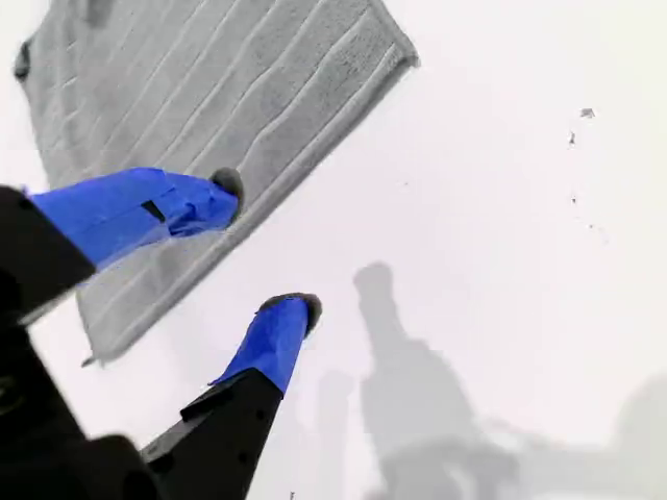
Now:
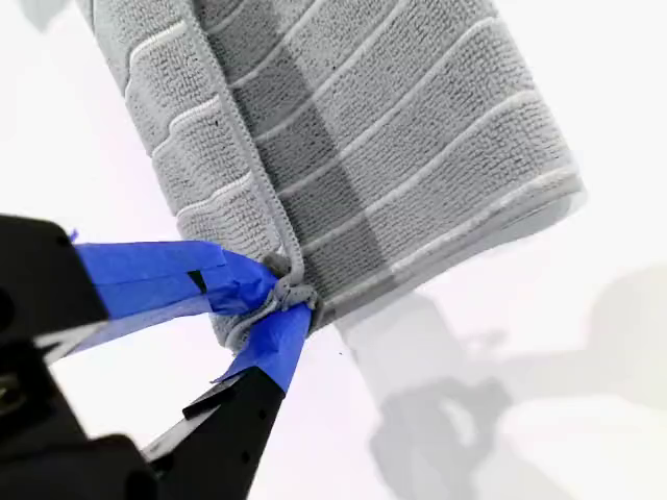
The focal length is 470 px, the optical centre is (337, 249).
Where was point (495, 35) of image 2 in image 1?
out of view
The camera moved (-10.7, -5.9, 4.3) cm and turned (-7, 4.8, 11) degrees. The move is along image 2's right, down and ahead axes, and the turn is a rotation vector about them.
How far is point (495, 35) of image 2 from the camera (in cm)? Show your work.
In image 1: out of view, so can't triangulate
Estimated depth ≈ 12.8 cm
